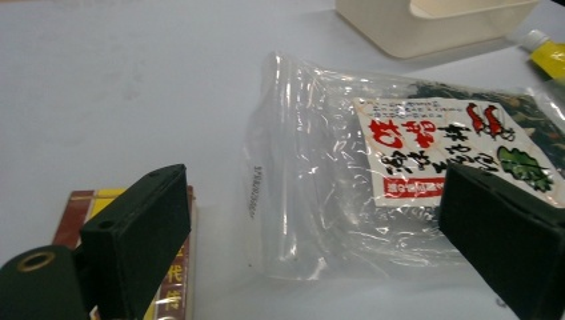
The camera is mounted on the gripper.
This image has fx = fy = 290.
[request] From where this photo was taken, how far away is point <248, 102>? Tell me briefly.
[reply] The depth is 23.9 centimetres.
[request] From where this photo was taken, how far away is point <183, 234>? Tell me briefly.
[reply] The depth is 8.7 centimetres.
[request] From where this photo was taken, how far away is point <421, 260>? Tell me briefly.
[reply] The depth is 16.7 centimetres.
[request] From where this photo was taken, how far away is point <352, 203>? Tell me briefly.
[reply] The depth is 18.7 centimetres.
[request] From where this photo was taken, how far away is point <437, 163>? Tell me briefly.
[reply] The depth is 18.4 centimetres.
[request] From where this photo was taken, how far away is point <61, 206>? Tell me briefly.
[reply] The depth is 16.3 centimetres.
